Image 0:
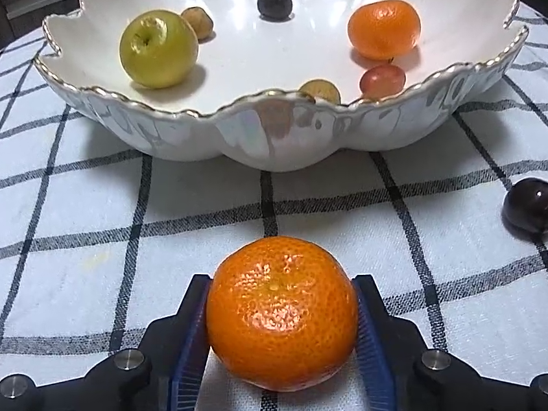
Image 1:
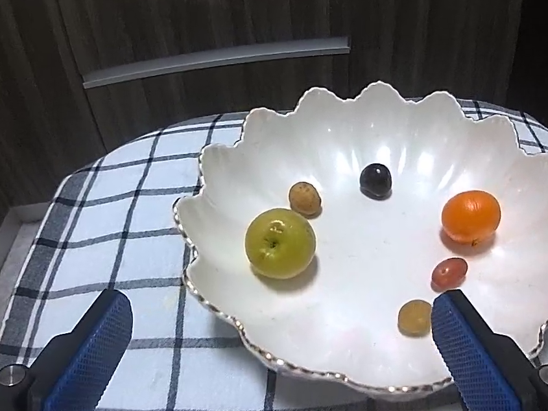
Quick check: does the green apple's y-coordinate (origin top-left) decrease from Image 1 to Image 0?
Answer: Yes
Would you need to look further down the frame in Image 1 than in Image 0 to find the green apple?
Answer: Yes
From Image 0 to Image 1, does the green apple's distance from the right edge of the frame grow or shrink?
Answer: Shrink
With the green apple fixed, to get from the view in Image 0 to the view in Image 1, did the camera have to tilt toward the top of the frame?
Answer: Yes
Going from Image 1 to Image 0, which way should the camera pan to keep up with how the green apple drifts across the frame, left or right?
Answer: Left
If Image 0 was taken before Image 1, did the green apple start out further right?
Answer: No
